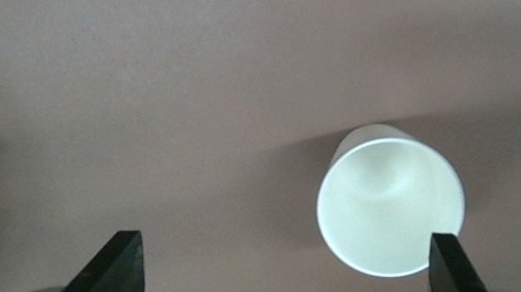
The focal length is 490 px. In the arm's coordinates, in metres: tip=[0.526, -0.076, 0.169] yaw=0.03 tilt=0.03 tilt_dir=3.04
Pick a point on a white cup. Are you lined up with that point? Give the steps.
White cup: pixel (389, 194)
Spot straight below the gripper: (310, 143)
Offset right in the picture ≈ 0.054 m
Offset up in the picture ≈ -0.036 m
Picture right, in the arm's axes = (cos(yaw), sin(yaw)) = (cos(0.03), sin(0.03)) = (1.000, 0.030)
Picture up, in the arm's axes = (-sin(yaw), cos(yaw)) = (-0.030, 1.000)
Move = offset right × picture right + offset up × picture up = 0.054 × (1.000, 0.030) + (-0.036) × (-0.030, 1.000) = (0.055, -0.034) m
Goal = tip + move = (0.526, -0.076) + (0.055, -0.034) = (0.581, -0.110) m
Distance to move = √(0.055² + (-0.034)²) = 0.065 m
Lined up (within 0.02 m)? 0.065 ≥ 0.02, so no
